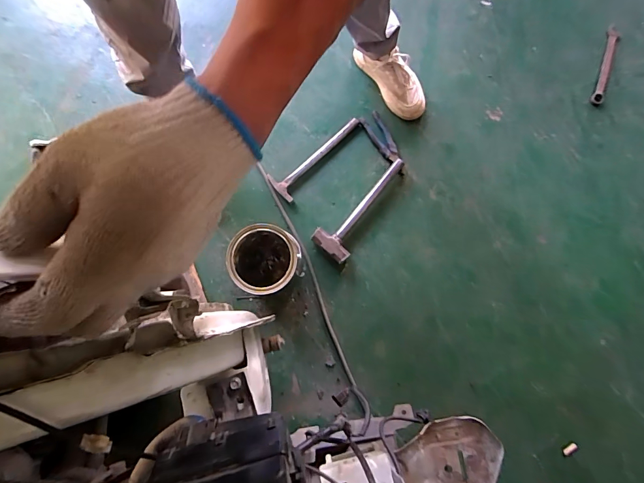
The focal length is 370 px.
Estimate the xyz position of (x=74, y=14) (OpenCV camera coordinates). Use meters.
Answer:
(-0.733, -0.675, 1.105)

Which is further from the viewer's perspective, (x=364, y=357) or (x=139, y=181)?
(x=364, y=357)

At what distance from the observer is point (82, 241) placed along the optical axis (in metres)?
0.166

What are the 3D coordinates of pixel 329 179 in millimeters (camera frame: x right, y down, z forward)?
(21, -177, 1057)

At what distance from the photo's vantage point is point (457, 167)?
103.4 centimetres

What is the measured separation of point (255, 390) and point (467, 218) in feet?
2.597

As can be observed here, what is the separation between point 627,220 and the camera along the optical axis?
1023 millimetres

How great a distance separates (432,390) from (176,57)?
93.8 centimetres

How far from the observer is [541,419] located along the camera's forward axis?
37.78 inches

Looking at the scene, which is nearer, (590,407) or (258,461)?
(258,461)

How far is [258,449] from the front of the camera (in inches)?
11.62

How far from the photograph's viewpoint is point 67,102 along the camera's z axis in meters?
1.050

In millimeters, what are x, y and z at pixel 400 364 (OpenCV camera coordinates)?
(203, 317, 959)

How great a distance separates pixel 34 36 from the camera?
1106 millimetres

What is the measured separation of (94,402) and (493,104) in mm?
1139

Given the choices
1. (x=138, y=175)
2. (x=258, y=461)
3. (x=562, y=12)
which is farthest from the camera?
(x=562, y=12)

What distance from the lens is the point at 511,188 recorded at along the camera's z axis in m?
1.017

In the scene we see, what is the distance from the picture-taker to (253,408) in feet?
1.351

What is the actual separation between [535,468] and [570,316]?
0.391 metres

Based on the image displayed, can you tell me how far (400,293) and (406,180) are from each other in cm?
31.3

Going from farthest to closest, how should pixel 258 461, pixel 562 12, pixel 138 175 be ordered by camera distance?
pixel 562 12, pixel 258 461, pixel 138 175

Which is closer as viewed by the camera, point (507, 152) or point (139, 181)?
point (139, 181)

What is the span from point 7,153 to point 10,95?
6.27 inches
